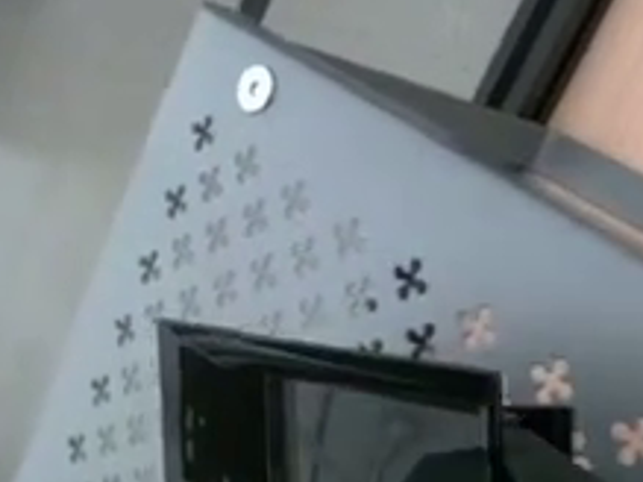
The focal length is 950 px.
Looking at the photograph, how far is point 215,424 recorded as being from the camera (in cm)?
13.5

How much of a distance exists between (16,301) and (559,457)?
2.087 m

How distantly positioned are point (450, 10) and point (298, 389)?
1317mm

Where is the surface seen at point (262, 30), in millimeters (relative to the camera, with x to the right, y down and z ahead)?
(-12, -43, 200)

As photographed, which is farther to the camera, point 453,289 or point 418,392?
point 453,289

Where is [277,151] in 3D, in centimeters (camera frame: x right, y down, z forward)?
(-0.8, -1.7, 18.6)

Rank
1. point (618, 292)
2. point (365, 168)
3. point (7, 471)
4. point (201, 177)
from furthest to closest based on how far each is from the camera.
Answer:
point (7, 471) → point (201, 177) → point (365, 168) → point (618, 292)

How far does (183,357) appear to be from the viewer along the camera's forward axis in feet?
0.445

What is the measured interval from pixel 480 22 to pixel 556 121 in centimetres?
106.7

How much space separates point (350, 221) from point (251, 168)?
0.095 feet

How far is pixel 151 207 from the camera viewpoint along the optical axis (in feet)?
0.695

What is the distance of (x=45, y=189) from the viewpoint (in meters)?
2.032

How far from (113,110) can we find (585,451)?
1.846m

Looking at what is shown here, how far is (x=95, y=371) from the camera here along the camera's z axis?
8.66 inches

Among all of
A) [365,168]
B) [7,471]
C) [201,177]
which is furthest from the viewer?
[7,471]

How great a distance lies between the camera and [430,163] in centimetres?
16.2

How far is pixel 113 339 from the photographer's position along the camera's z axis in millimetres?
217

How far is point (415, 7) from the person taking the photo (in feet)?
4.677

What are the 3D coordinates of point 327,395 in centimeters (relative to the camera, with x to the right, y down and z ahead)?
(0.1, 2.1, 12.6)

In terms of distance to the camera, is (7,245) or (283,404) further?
(7,245)

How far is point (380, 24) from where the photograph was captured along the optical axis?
1.466m

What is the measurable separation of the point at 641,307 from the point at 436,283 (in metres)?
0.037

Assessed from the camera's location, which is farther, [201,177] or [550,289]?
[201,177]
